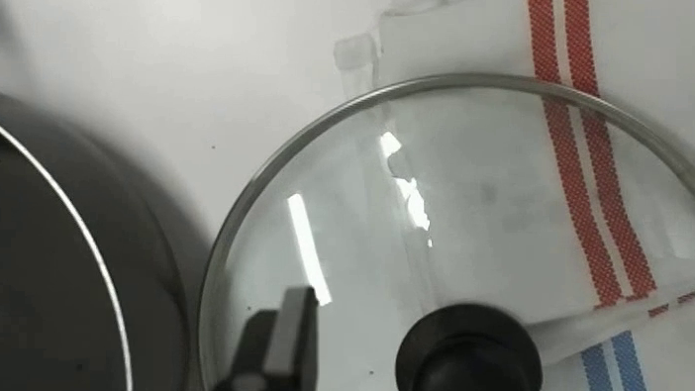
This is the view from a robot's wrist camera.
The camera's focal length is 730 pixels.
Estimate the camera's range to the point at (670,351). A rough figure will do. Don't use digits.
thirty-two centimetres
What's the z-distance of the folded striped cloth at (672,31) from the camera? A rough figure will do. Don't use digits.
twenty-nine centimetres
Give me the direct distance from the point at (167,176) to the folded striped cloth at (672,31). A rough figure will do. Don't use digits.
twenty-four centimetres
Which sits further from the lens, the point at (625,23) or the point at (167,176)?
the point at (167,176)
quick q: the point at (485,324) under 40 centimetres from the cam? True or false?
true
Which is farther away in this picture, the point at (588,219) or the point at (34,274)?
the point at (34,274)
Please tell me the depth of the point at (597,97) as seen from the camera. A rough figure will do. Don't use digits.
thirty centimetres
